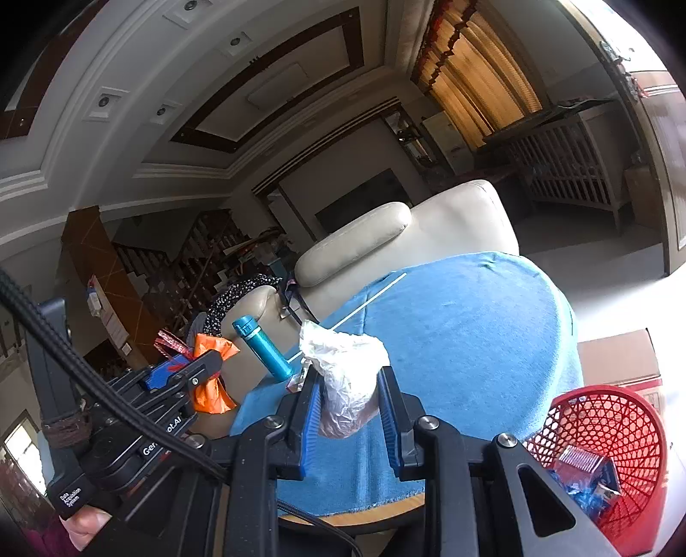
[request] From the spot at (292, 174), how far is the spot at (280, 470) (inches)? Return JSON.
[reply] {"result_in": 201.8}
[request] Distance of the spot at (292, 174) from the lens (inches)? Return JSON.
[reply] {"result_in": 175.6}
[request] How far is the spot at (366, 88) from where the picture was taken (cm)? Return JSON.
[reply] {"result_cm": 338.5}
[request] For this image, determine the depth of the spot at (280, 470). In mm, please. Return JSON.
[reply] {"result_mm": 63}
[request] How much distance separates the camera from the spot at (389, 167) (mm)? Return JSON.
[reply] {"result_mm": 4226}
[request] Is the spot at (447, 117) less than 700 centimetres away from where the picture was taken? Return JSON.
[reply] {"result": true}
